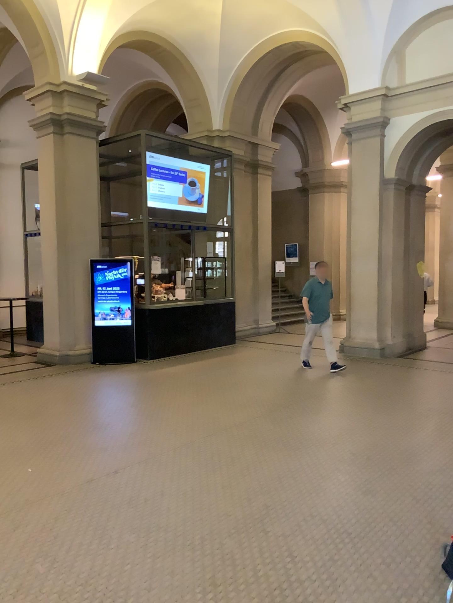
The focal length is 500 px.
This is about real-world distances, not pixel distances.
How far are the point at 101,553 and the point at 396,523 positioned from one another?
1.81 m

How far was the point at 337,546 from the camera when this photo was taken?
2.91 metres

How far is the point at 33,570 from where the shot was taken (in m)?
2.71

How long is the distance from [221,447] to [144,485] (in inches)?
37.1

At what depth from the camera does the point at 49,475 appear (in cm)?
391

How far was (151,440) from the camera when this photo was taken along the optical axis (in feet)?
15.2

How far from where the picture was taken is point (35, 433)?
16.0 ft

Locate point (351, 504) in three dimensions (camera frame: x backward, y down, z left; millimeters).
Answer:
(-3416, 1426, -858)

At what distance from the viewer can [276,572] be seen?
2.68 metres

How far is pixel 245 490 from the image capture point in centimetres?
363

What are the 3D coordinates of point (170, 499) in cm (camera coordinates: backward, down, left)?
(-349, 142, 39)

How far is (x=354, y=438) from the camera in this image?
469 cm

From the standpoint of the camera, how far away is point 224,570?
2.69 m

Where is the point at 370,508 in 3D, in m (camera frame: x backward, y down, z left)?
(-3.35, 1.43, -0.97)
